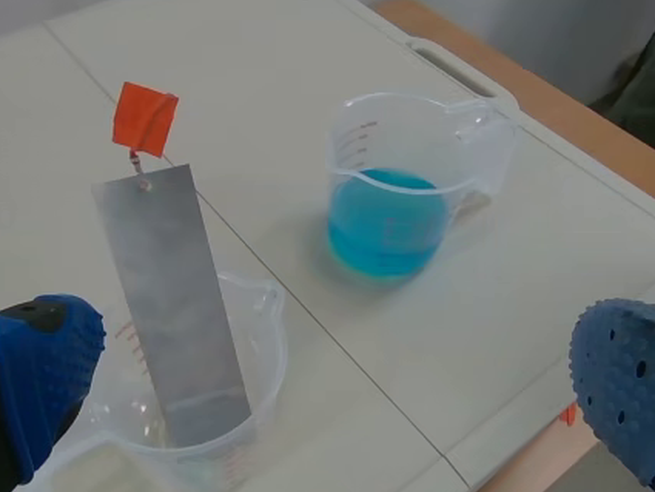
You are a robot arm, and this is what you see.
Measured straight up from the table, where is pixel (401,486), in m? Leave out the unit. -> 0.000
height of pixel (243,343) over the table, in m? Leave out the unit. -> 0.049
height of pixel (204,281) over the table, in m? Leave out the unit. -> 0.083
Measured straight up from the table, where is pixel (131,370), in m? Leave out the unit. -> 0.030
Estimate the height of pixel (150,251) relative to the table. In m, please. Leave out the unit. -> 0.100
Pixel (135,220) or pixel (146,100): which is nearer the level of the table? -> pixel (135,220)
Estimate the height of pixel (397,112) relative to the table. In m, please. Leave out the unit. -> 0.071
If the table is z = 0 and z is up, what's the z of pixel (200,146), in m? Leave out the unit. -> 0.000
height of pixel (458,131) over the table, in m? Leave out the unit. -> 0.069
